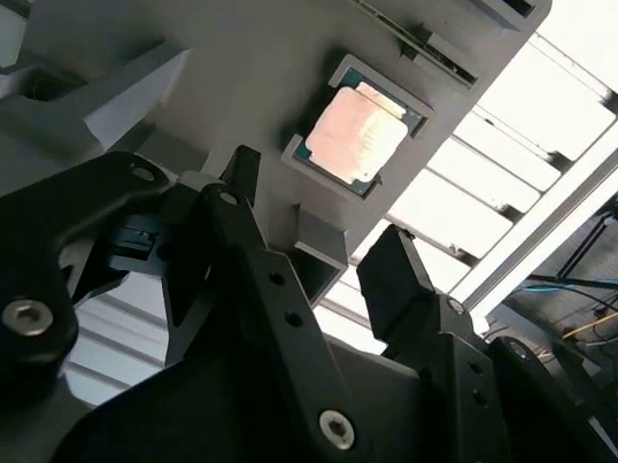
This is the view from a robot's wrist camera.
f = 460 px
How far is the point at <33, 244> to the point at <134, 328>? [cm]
Just about 28.2 cm.
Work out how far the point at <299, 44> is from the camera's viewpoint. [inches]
Approximately 9.0 in.
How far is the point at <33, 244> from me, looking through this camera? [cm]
Somewhere near 7.1 cm.
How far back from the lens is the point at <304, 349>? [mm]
Looks like 73 mm.
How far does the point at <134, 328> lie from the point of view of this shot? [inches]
About 13.0 in from the camera.
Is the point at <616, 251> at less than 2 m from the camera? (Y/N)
Y
